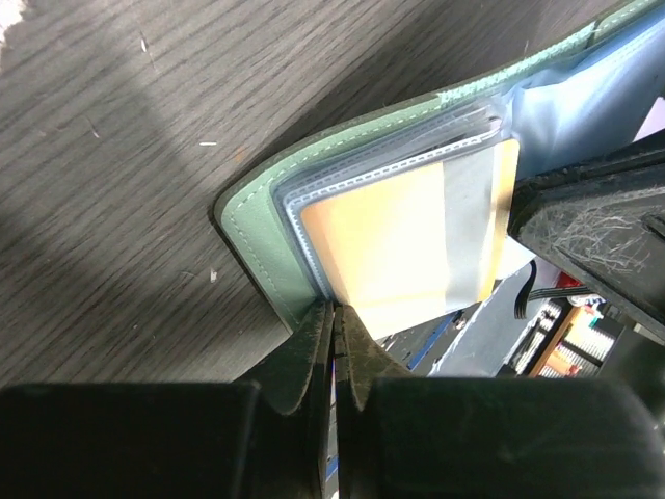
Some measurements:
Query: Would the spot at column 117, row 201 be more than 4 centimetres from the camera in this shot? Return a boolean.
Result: True
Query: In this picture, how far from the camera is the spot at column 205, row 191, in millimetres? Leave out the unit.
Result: 92
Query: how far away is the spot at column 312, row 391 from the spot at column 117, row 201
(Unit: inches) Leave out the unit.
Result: 1.9
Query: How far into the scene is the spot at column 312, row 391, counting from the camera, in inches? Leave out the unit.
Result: 3.0
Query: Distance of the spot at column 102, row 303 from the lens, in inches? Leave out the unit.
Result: 3.4
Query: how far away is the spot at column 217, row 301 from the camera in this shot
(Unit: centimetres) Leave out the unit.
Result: 11.2
